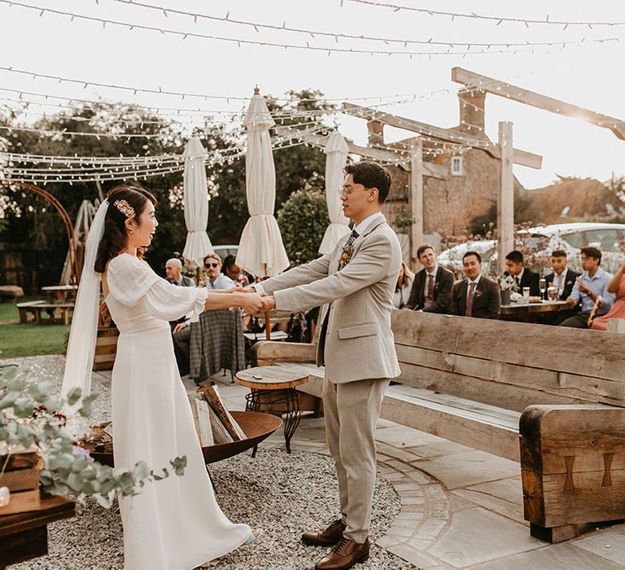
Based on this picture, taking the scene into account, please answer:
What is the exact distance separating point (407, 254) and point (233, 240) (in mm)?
11671

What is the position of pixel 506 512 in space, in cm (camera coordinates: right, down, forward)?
(117, 137, 385)

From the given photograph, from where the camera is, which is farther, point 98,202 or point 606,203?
point 606,203

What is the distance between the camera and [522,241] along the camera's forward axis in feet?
40.5

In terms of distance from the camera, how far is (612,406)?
12.2ft

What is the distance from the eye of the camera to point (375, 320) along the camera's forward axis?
3.23m

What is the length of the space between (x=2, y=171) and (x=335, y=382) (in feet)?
40.1

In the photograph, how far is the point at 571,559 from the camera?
3203mm

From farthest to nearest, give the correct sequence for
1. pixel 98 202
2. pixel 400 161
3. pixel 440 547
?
pixel 98 202 > pixel 400 161 > pixel 440 547

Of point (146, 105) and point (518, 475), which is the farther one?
point (146, 105)

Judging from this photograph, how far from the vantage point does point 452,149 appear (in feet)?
44.2

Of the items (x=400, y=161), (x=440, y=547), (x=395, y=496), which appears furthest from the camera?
(x=400, y=161)

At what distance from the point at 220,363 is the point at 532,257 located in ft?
21.9

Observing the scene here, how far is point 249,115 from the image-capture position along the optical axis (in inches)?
309

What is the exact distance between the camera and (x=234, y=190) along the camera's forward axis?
81.3 ft

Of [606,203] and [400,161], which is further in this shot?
[606,203]

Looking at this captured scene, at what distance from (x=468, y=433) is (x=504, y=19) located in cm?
338

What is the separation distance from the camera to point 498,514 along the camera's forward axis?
382 cm

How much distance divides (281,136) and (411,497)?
8895mm

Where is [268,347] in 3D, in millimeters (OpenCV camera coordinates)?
(-423, 605, 6223)

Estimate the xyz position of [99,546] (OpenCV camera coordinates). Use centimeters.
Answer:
(-119, 146, 358)

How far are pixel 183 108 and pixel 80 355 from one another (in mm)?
5597

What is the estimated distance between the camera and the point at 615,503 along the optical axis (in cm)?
359
